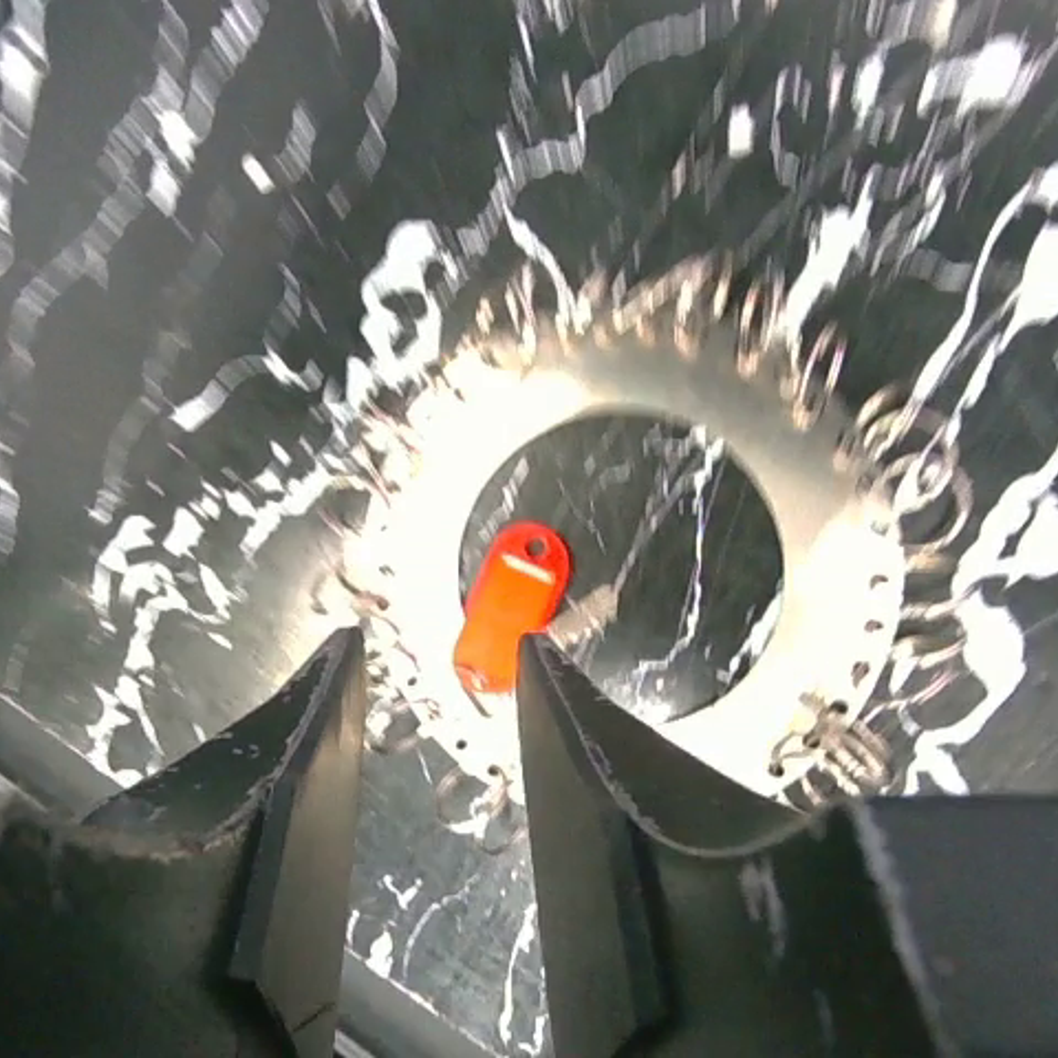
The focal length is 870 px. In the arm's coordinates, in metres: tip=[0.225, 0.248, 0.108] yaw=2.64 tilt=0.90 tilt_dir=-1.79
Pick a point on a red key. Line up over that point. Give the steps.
Red key: pixel (510, 598)
Spot straight below the gripper: (550, 605)
Error right in the image ≈ -0.010 m
Error up in the image ≈ 0.002 m
Image right, in the arm's axes = (cos(yaw), sin(yaw)) = (cos(2.64), sin(2.64)) = (-0.877, 0.481)
Image up, in the arm's axes = (-sin(yaw), cos(yaw)) = (-0.481, -0.877)
Move = error right × image right + error up × image up = -0.010 × (-0.877, 0.481) + 0.002 × (-0.481, -0.877) = (0.008, -0.007) m
Target = tip + move = (0.225, 0.248) + (0.008, -0.007) = (0.233, 0.241) m
Distance to move = √(0.008² + (-0.007)²) = 0.011 m
Lined up already (within 0.02 m)? 0.011 < 0.02, so yes
